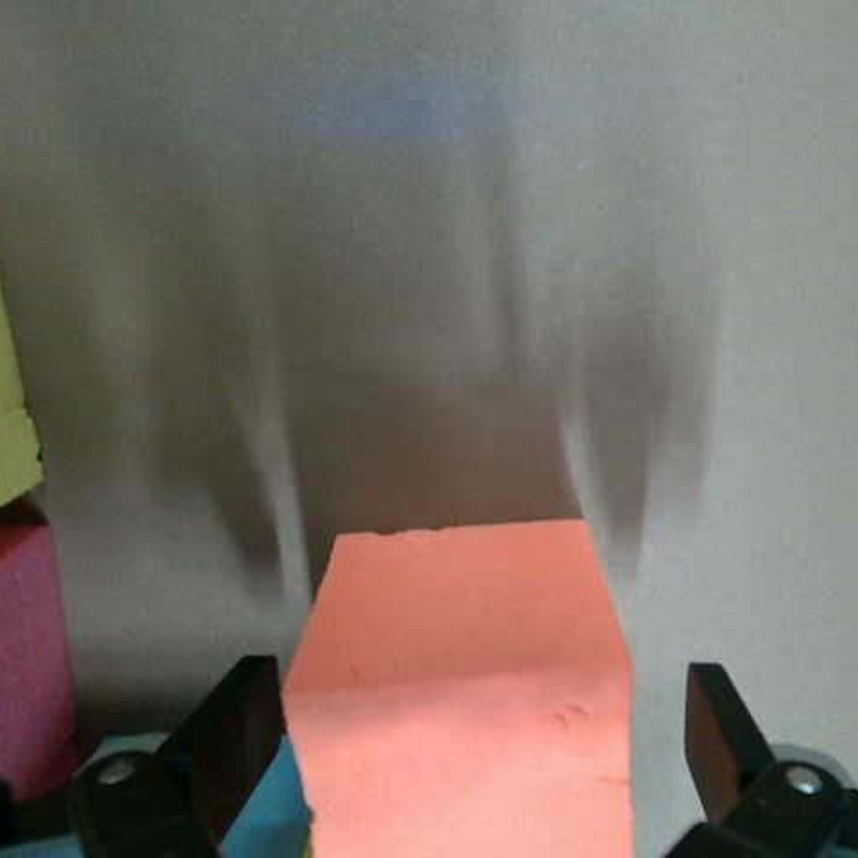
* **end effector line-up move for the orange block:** Left: 0.0 centimetres; up: 2.4 centimetres.
